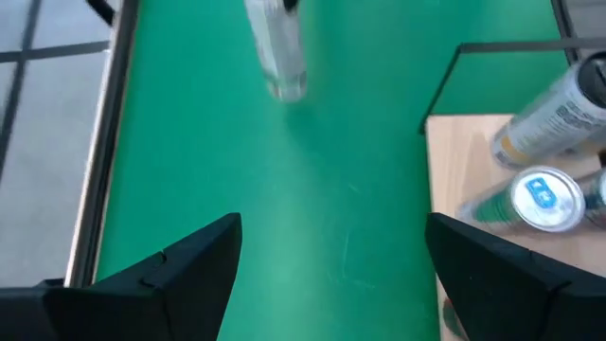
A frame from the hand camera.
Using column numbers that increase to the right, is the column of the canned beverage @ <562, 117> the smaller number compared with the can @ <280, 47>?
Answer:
No
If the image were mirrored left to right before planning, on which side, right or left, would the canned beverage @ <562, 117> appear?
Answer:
Left
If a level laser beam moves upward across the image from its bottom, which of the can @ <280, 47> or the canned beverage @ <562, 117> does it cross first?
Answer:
The canned beverage
